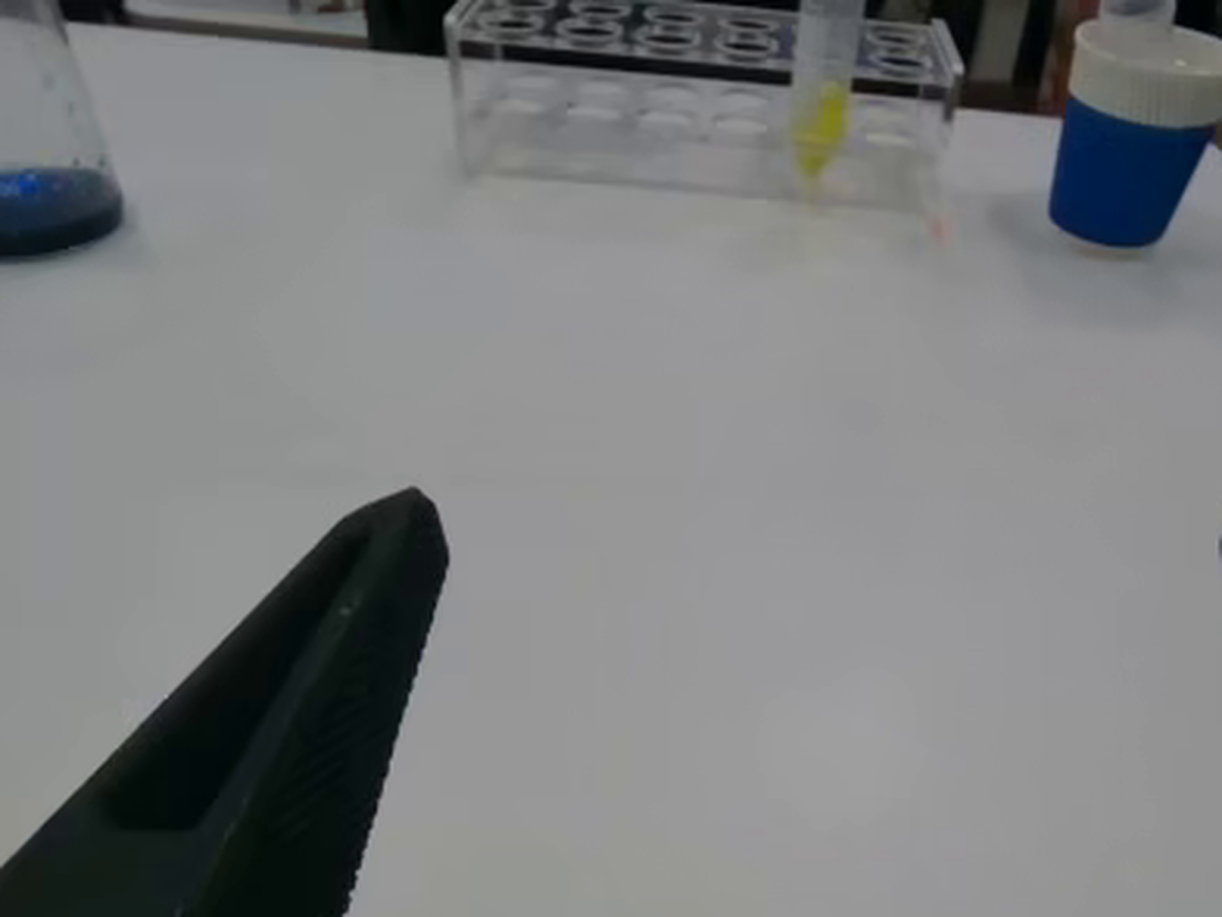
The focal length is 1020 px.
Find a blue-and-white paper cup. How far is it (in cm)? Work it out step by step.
Location: (1151, 82)
Edge pixels: (1065, 124), (1203, 146)
Span in the image = sqrt((1203 - 1065)^2 + (146 - 124)^2) = 140 px
Real span: about 6.2 cm
Distance = focal length * real span / span in the image = 1020 * 6.2 / 140 = 45.2 cm
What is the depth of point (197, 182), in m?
0.475
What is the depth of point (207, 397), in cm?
35.6
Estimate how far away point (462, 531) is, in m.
0.317
